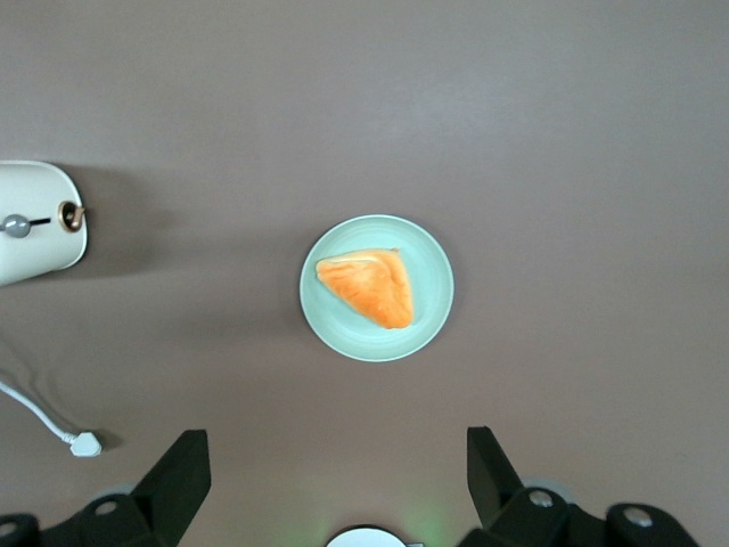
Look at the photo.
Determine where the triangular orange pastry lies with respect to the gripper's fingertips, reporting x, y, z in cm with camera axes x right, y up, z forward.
(0.7, 3.7, 39.4)
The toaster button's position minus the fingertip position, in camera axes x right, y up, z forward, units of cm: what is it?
(-33.9, 10.1, 27.4)
